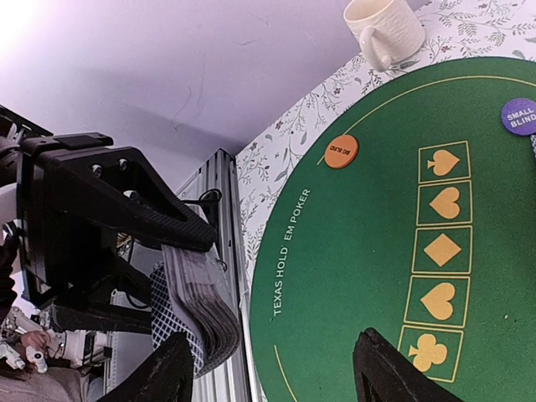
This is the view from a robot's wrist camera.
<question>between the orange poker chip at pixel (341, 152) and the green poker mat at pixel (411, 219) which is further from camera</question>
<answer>orange poker chip</answer>
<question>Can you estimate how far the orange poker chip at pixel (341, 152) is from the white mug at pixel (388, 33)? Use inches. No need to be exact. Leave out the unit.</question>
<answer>7</answer>
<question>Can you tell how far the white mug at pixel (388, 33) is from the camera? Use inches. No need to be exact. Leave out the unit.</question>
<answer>12</answer>
